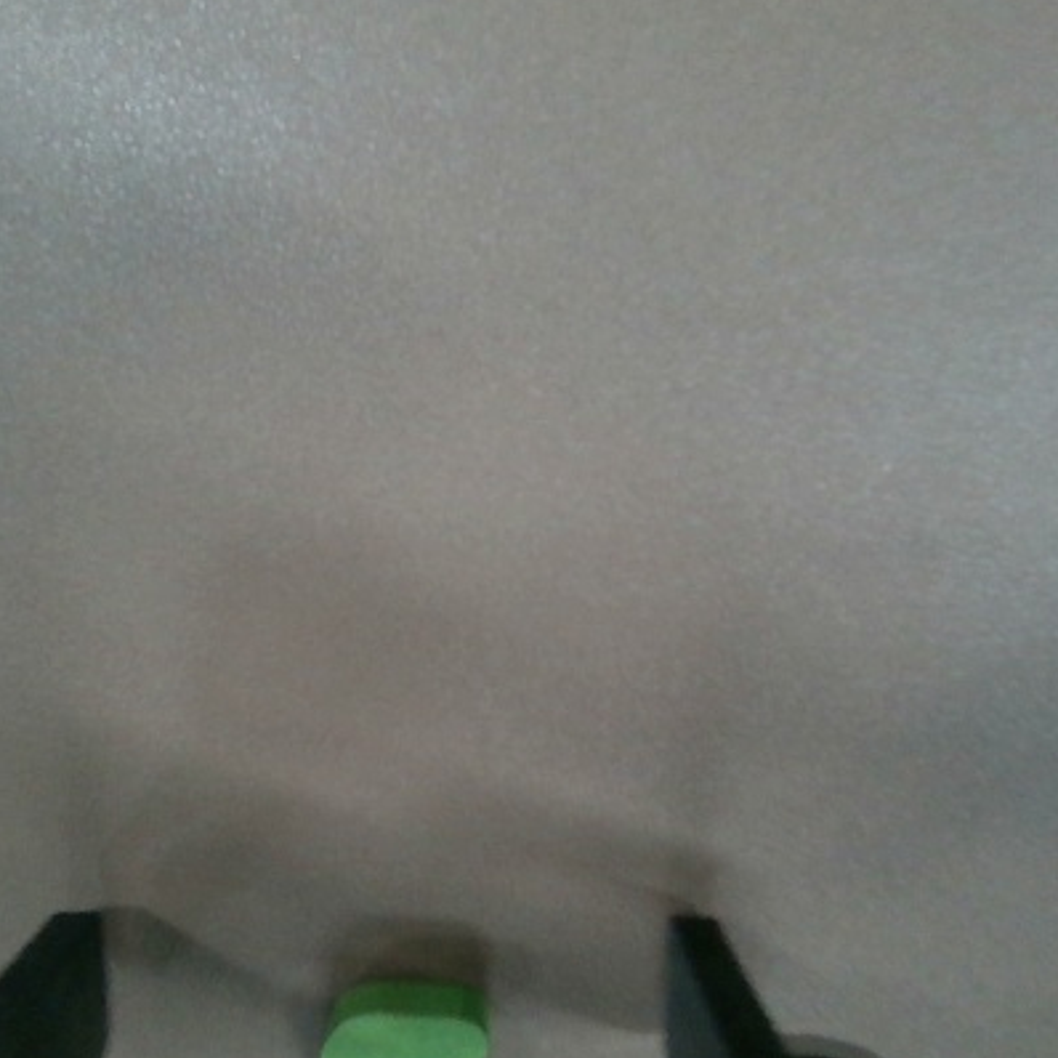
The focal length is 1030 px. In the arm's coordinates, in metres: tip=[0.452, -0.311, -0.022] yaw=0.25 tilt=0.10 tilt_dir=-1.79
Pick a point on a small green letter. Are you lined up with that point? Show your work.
Small green letter: at (408, 1040)
Spot straight below the gripper: (385, 983)
Offset right in the image ≈ 0.005 m
Offset up in the image ≈ 0.002 m
Image right, in the arm's axes = (cos(yaw), sin(yaw)) = (cos(0.25), sin(0.25)) = (0.969, 0.247)
Image up, in the arm's axes = (-sin(yaw), cos(yaw)) = (-0.247, 0.969)
Move = offset right × image right + offset up × image up = 0.005 × (0.969, 0.247) + 0.002 × (-0.247, 0.969) = (0.004, 0.003) m
New position = tip + move = (0.452, -0.311) + (0.004, 0.003) = (0.456, -0.308) m
Length of the move = √(0.004² + 0.003²) = 0.005 m
Lined up (within 0.02 m)? 0.005 < 0.02, so yes
